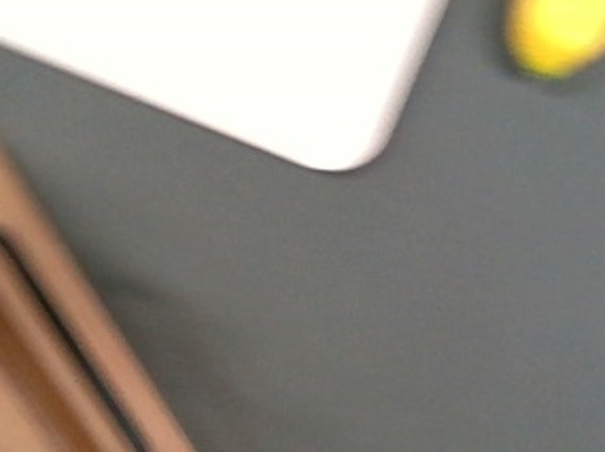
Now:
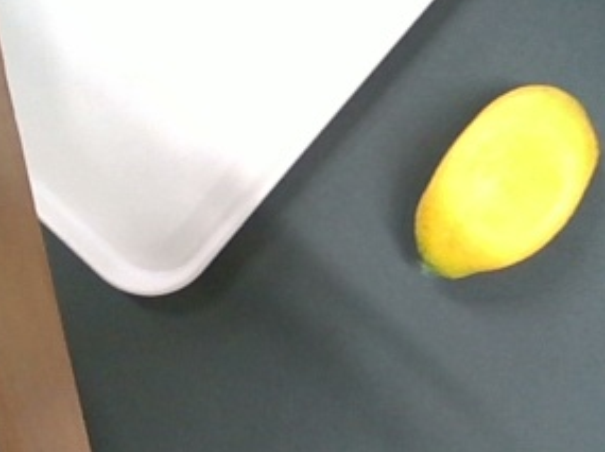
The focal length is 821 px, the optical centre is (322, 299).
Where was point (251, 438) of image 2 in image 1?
[448, 240]
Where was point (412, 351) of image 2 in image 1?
[543, 140]
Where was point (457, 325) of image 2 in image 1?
[568, 111]
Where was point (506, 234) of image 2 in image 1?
[595, 31]
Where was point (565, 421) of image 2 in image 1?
out of view
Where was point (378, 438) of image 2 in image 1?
[537, 208]
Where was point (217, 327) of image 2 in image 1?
[402, 172]
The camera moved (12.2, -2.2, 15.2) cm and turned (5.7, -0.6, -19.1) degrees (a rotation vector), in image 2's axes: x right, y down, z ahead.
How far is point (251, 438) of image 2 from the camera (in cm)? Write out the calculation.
Same point in image 1: (448, 240)
Lens distortion: small
Without the rotation = (448, 240) rotated by (-5.7, 0.6, 19.1) degrees = (456, 366)
Parallax in x = 456 − 251 = 205 px
Pixels from centre = 456 − 322 = 134 px
Depth = (focal length × move right − pixels from centre × move ahead) / parallax = (821 × 12.2 − 134 × 15.2) / 205 = (10016.2 − 2036.8) / 205 = 7979.4 / 205 = 38.9 cm
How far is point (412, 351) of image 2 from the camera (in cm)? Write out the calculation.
Same point in image 1: (543, 140)
Lens distortion: small
Without the rotation = (543, 140) rotated by (-5.7, 0.6, 19.1) degrees = (576, 303)
Parallax in x = 576 − 412 = 164 px
Pixels from centre = 576 − 322 = 254 px
Depth = (focal length × move right − pixels from centre × move ahead) / parallax = (821 × 12.2 − 254 × 15.2) / 164 = (10016.2 − 3860.8) / 164 = 6155.4 / 164 = 37.5 cm
